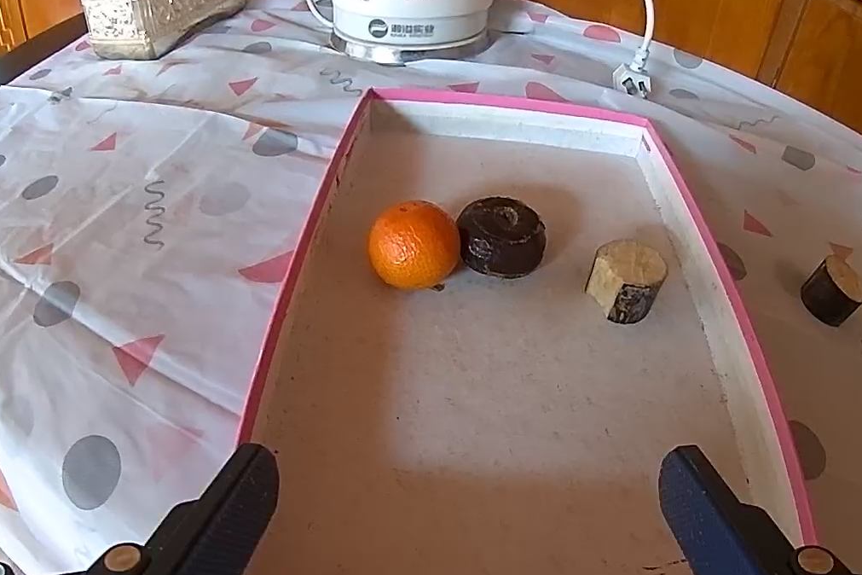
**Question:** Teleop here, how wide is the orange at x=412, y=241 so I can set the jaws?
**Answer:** About 1.5 inches.

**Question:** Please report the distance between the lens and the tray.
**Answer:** About 7.2 inches.

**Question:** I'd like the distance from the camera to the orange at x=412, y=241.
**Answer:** About 8.2 inches.

